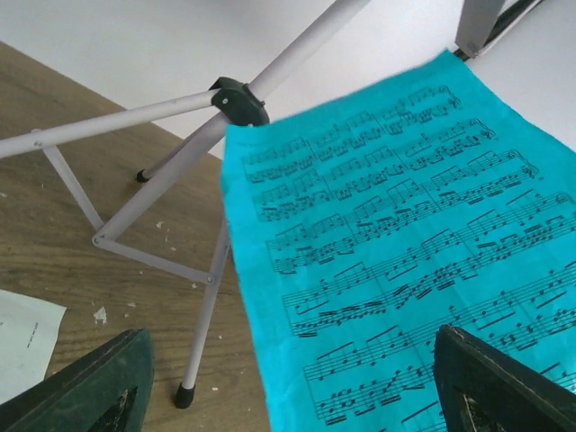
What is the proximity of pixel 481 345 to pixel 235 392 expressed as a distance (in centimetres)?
45.4

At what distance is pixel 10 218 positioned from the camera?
365mm

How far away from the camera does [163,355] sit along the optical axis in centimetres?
41.3

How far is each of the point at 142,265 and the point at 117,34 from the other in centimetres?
39.2

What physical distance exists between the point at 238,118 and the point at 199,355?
24.7 cm

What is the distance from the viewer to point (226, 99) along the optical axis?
30.4cm

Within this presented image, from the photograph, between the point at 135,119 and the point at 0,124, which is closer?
the point at 135,119

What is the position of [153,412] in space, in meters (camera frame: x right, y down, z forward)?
(-0.143, 0.200, 0.362)

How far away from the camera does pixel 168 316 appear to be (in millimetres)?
455

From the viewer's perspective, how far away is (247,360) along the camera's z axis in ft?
1.713

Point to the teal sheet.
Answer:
(405,253)

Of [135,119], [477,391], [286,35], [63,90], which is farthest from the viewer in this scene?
[286,35]

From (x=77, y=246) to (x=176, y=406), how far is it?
0.709ft

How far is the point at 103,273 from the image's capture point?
0.417 meters

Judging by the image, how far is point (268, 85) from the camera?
0.317 m

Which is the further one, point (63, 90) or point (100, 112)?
point (100, 112)

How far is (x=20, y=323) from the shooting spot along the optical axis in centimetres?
30.4

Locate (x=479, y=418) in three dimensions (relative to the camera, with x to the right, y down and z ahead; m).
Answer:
(0.042, 0.044, 0.078)
